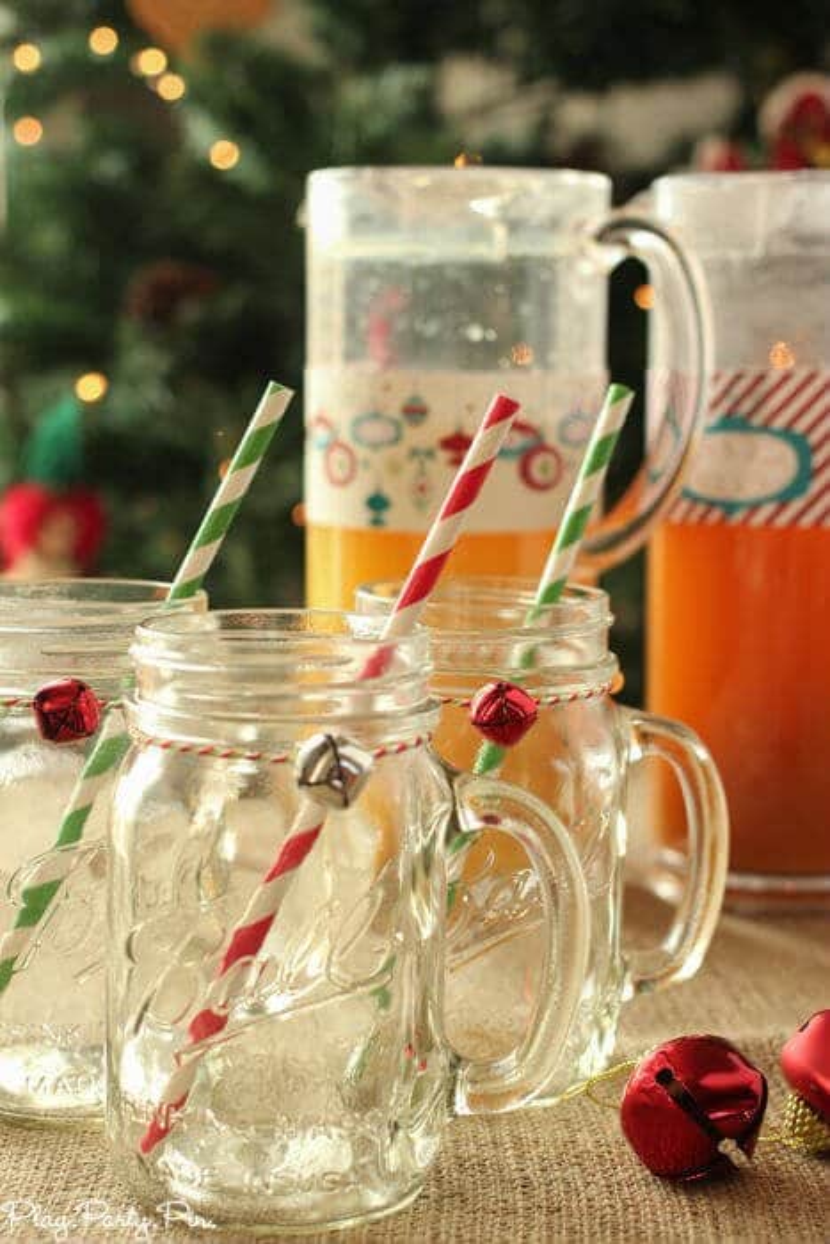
1. i need the depth for the paper straw located at x=310, y=811
(Unit: millimeters)
Around 615mm.
2. What is the longest measurement of the paper straw located at x=310, y=811 (millimeters)?
I'd guess 180mm.
3. How wide do my fingers need to spread to hold the green striped paper straw located at x=571, y=534 (millimeters)?
I'd say 6mm.
4. Do you know how wide the clear glass mug located at x=326, y=940 is (millimeters)?
Around 103mm across.
5. In this picture, how far from the camera is the red jingle bell located at x=694, y=1108 (millimeters)?
The depth is 644mm.
6. How much is the width of the red jingle bell located at x=694, y=1108 (millimeters)?
Looks like 33mm.
